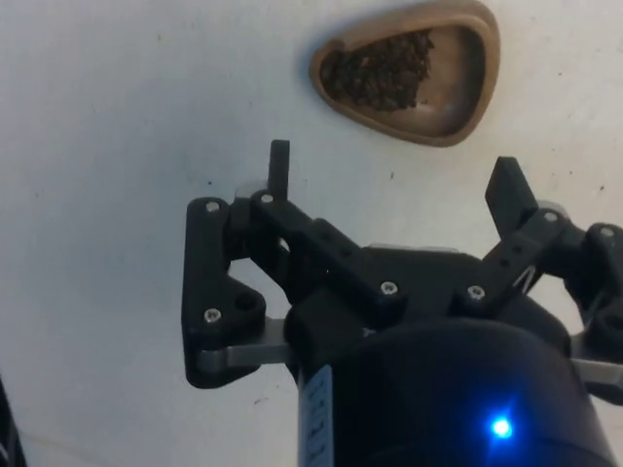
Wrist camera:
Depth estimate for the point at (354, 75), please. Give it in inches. The point at (354, 75) sits about 12.7 inches away.
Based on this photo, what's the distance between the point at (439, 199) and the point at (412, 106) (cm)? About 6.5 centimetres apart.
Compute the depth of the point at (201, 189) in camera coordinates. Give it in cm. Maybe 38.2 centimetres.
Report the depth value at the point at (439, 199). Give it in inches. About 14.5 inches.
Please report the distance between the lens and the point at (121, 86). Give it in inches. Around 13.6 inches.
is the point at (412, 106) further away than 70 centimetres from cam No.
